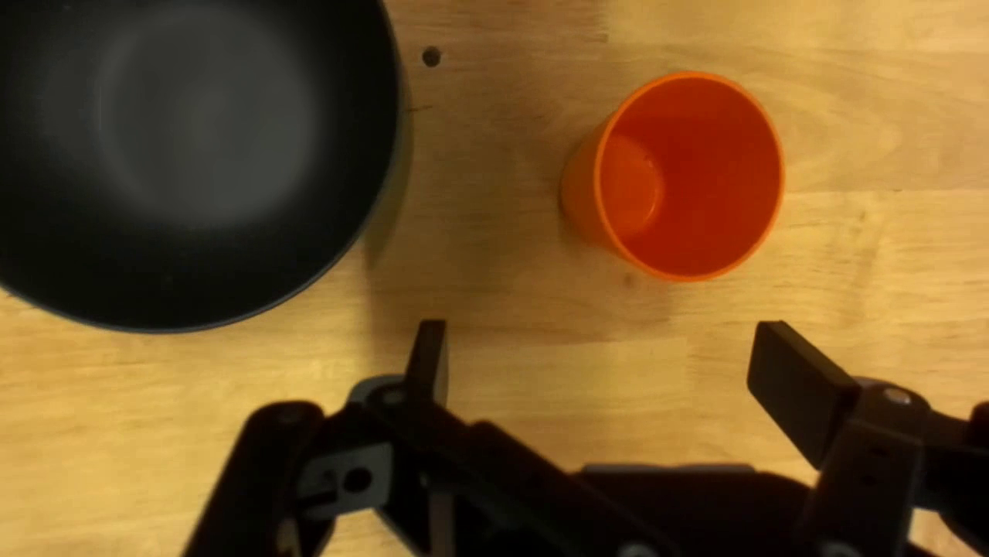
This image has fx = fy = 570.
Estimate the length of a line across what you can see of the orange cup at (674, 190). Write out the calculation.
True size ≈ 7.8 cm
Edge pixels: (613, 251), (760, 106)
Size in pixels = √((760 - 613)² + (251 - 106)²) = 206 px
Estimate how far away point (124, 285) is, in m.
0.236
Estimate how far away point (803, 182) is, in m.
0.316
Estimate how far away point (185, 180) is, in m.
0.266
